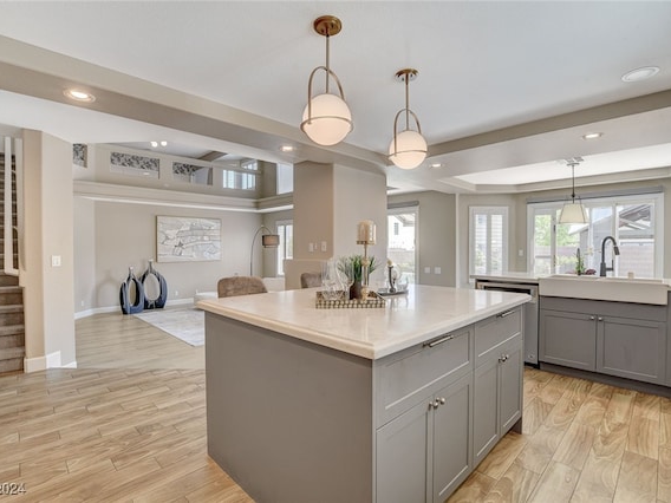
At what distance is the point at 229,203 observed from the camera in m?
8.88

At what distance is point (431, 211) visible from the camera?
7.10 metres

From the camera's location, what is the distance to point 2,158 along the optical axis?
4898 mm

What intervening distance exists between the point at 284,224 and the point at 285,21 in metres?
7.80

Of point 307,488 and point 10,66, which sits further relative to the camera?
point 10,66

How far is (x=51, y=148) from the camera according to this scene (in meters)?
3.71

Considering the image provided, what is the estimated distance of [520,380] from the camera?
2.44 meters

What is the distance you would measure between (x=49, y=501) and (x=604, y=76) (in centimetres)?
430

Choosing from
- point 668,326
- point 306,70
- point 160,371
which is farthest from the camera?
point 160,371

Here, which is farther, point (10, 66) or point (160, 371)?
point (160, 371)

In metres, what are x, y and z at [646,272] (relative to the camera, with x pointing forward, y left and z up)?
(5.58, -4.94, -0.33)

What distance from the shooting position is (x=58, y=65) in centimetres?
222

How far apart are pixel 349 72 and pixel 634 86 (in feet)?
7.16

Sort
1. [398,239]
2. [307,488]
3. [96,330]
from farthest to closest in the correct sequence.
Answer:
1. [398,239]
2. [96,330]
3. [307,488]

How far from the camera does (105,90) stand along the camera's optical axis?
7.90 ft

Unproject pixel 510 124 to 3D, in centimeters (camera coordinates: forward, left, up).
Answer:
(349, -174, 126)

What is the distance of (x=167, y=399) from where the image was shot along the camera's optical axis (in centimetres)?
304

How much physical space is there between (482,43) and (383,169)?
2589 millimetres

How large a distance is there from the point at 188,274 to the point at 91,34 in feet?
23.6

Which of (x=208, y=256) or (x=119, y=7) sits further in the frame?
(x=208, y=256)

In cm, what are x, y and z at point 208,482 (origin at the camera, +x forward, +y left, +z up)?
(198, 71, -129)

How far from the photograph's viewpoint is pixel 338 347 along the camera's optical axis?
1327 millimetres

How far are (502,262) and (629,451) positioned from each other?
509 centimetres
